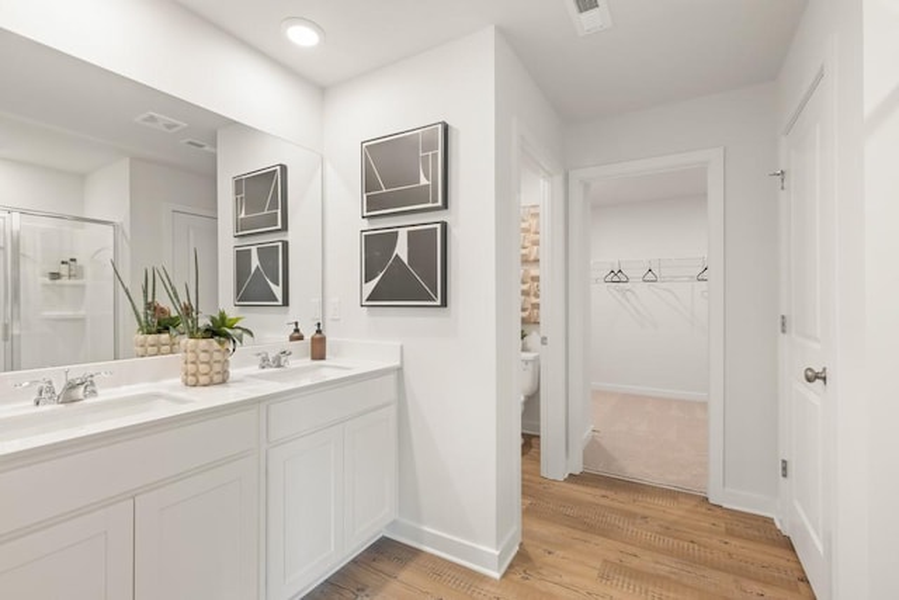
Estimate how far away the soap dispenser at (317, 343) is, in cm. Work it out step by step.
Endpoints: (318, 321), (318, 360)
Physical size ≈ 21.9 cm
Apparent size = 360 - 321 = 39 px
Focal length ≈ 410 px
Depth = focal length × physical size / apparent size = 410 × 21.9 / 39 = 230.2 cm
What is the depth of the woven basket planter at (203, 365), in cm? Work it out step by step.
Endpoints: (181, 362), (230, 362)
Physical size ≈ 19.7 cm
Apparent size = 230 - 181 = 49 px
Depth = focal length × physical size / apparent size = 410 × 19.7 / 49 = 164.8 cm
